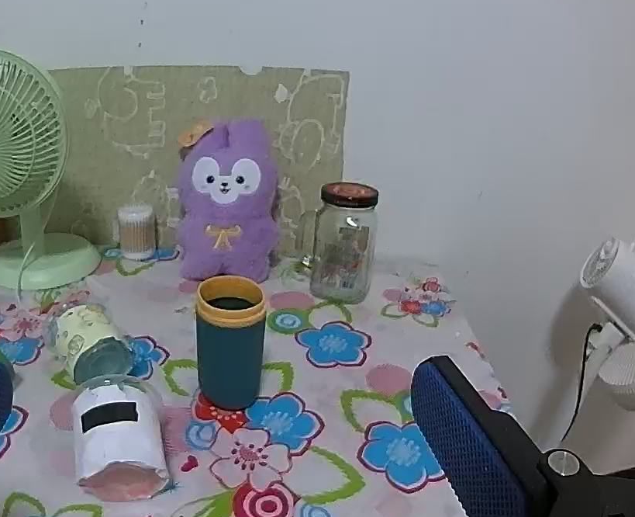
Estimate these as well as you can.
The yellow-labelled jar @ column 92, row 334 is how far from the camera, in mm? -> 387 mm from the camera.
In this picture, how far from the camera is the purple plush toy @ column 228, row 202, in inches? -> About 24.0 in from the camera.
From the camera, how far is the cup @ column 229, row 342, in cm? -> The depth is 38.1 cm.
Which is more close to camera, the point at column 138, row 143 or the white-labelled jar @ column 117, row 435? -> The white-labelled jar @ column 117, row 435 is closer.
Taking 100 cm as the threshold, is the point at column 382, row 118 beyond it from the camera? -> No
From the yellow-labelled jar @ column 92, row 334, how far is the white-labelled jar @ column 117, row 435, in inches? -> That's roughly 5.2 in.
